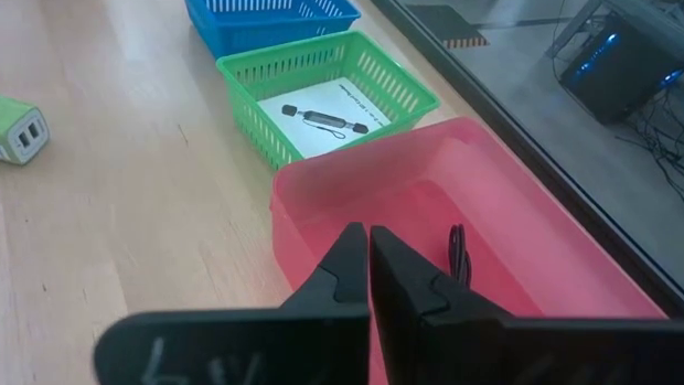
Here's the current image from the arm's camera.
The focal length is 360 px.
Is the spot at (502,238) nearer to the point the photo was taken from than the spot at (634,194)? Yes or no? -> yes
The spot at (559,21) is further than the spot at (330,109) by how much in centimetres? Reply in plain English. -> Behind the spot at (330,109), at a greater camera distance, sits the spot at (559,21), by 253.6 cm.
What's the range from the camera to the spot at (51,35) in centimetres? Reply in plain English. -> The picture puts the spot at (51,35) at a depth of 30.1 cm.
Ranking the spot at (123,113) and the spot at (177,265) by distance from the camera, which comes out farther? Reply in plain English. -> Depth comparison of the spot at (123,113) and the spot at (177,265): the farther is the spot at (123,113).
